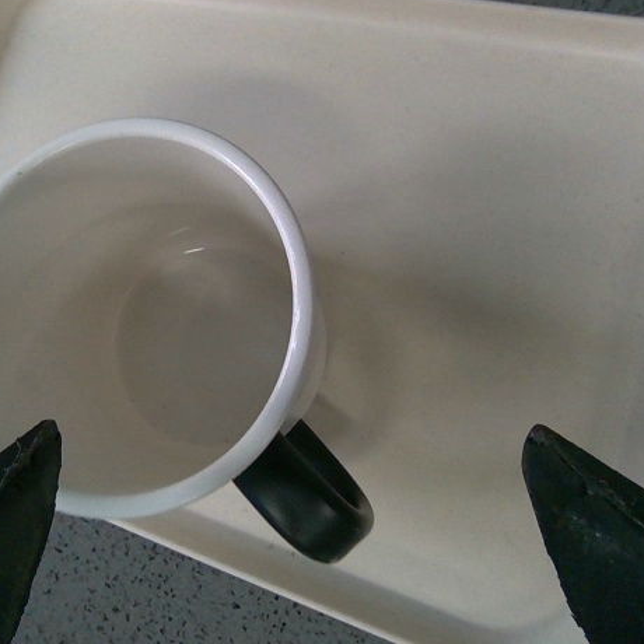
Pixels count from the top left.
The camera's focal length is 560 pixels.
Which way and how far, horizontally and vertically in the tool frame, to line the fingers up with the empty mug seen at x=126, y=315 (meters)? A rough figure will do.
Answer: 0.06 m left, then 0.04 m down.
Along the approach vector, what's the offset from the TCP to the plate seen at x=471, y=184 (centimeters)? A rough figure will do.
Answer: ~12 cm.
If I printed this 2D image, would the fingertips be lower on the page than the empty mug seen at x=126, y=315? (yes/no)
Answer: Yes.
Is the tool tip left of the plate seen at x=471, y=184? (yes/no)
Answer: Yes.
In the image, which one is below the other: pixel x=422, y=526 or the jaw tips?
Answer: Pixel x=422, y=526.
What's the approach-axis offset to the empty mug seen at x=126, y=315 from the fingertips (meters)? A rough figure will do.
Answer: ~0.11 m.
